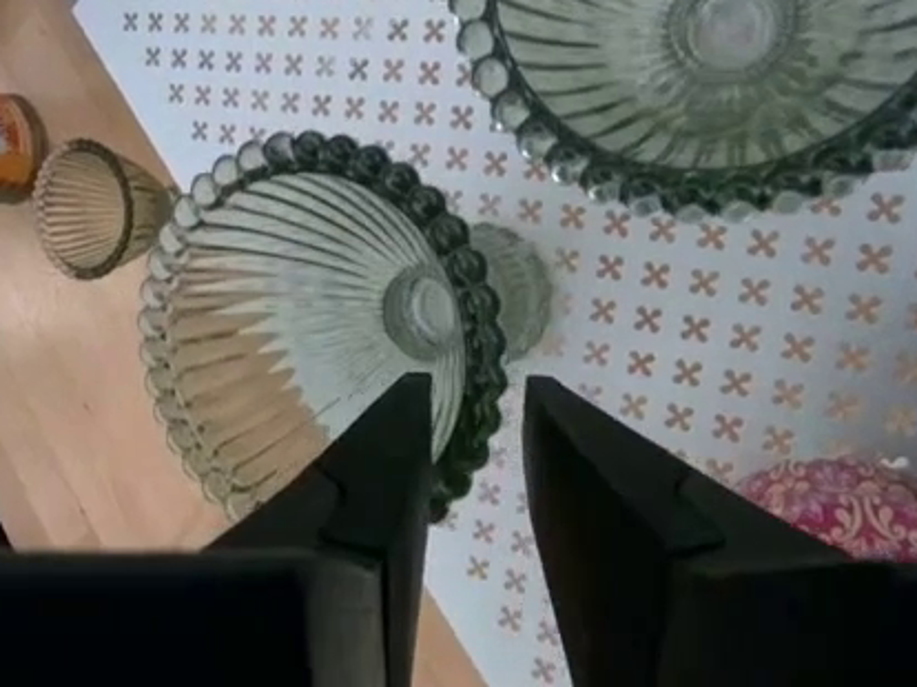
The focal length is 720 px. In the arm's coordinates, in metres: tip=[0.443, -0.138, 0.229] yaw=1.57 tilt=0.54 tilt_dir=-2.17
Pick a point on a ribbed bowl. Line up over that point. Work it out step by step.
Ribbed bowl: pixel (725, 40)
Going straight down, the gripper lands at: (603, 340)
Error right in the picture ≈ 0.030 m
Error up in the picture ≈ 0.062 m
Picture right, in the arm's axes = (cos(yaw), sin(yaw)) = (cos(1.57), sin(1.57)) = (0.001, 1.000)
Picture up, in the arm's axes = (-sin(yaw), cos(yaw)) = (-1.000, 0.001)
Move = error right × picture right + error up × picture up = 0.030 × (0.001, 1.000) + 0.062 × (-1.000, 0.001) = (-0.062, 0.030) m
Target = tip + move = (0.443, -0.138) + (-0.062, 0.030) = (0.381, -0.108) m
Distance to move = √((-0.062)² + 0.030²) = 0.069 m
Already lined up (within 0.02 m)? 0.069 ≥ 0.02, so no
